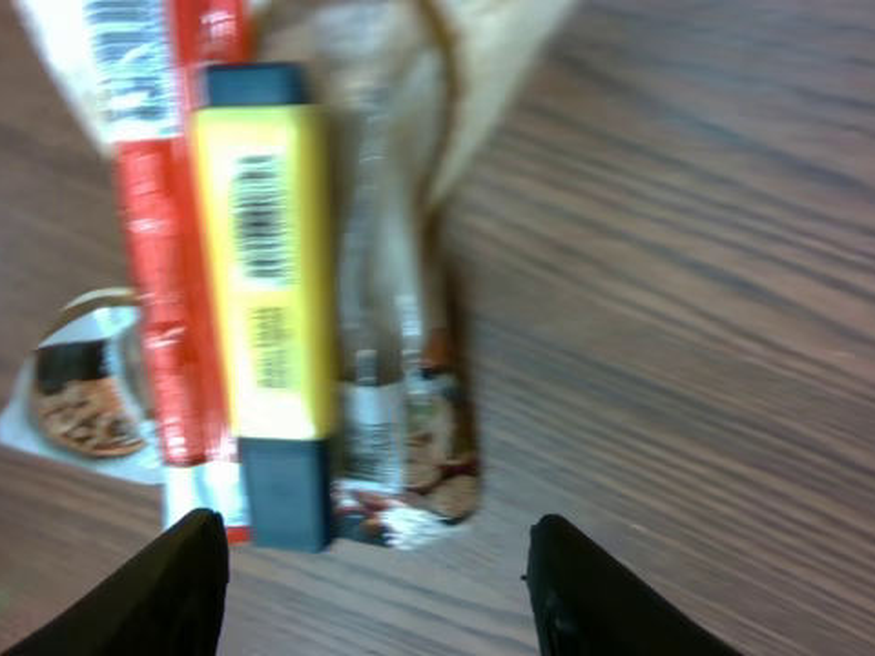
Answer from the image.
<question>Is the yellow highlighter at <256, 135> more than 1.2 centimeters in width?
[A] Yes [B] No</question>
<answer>A</answer>
